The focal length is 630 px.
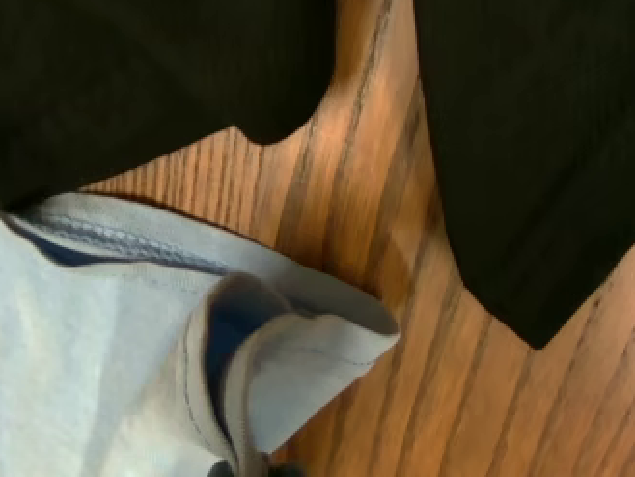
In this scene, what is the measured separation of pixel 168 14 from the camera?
0.116 m

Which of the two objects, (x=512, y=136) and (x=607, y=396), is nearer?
(x=512, y=136)

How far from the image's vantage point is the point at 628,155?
0.419 feet

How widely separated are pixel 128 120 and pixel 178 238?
0.033 m

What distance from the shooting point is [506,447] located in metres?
0.168

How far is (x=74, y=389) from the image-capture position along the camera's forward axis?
19.2 cm

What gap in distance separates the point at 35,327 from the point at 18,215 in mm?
38

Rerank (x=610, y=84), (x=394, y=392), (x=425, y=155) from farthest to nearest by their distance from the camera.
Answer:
(x=394, y=392), (x=425, y=155), (x=610, y=84)

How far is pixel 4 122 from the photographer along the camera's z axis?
154mm

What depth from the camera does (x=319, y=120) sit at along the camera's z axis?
5.76 inches

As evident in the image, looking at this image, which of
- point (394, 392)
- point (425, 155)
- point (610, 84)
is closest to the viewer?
point (610, 84)

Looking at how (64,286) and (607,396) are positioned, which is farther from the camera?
(64,286)

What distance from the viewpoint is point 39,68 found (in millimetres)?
149

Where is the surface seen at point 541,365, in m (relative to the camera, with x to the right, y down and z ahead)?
(0.054, 0.031, 0.157)

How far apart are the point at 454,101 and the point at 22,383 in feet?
0.530

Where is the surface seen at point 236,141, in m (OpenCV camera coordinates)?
(-0.020, -0.023, 0.152)

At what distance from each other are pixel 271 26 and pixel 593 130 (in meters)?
0.065

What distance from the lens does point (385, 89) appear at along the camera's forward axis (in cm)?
14.1

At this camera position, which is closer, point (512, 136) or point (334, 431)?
point (512, 136)

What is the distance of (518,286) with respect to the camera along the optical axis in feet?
0.443

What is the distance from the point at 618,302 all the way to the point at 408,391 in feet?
0.179

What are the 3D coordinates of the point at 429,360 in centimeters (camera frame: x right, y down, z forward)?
(2.8, 3.1, 16.3)
